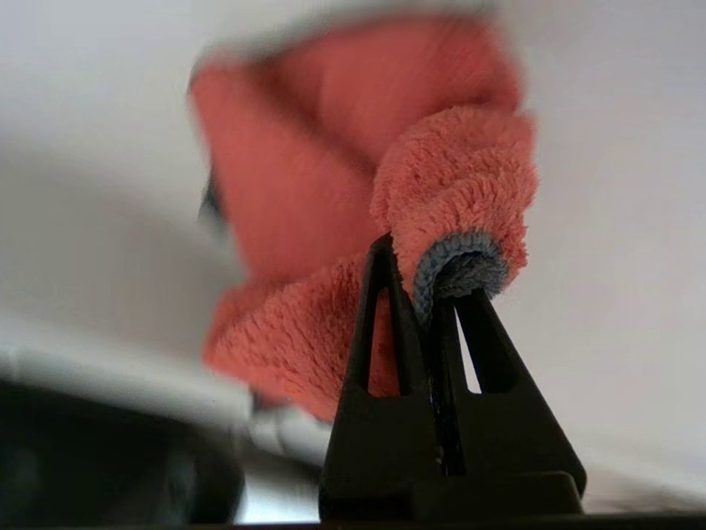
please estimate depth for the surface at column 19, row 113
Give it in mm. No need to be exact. Approx. 289 millimeters.
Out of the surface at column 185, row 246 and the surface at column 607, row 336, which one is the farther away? The surface at column 185, row 246.
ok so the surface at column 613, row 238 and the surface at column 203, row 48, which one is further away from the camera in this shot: The surface at column 203, row 48.
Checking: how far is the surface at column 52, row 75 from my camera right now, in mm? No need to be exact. Approx. 276 millimeters.
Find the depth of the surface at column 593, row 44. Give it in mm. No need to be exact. Approx. 180 millimeters.
